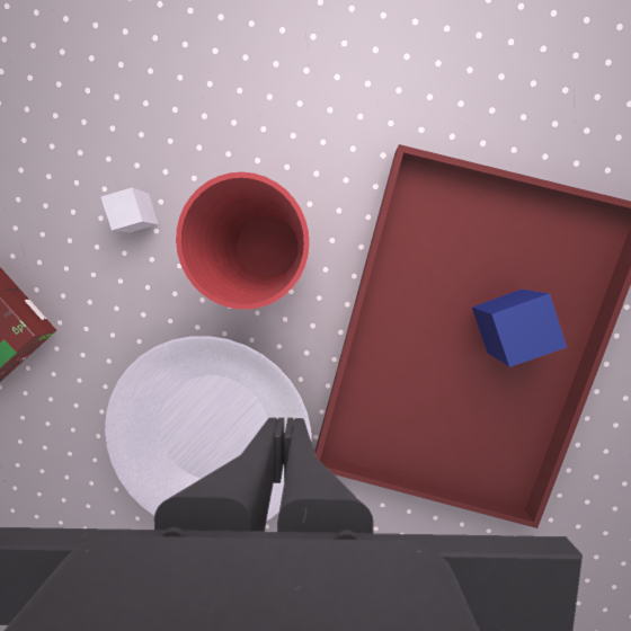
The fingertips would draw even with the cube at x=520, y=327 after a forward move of 4.3in.
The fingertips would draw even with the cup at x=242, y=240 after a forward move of 6.2in.
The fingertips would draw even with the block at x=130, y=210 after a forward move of 5.6in.
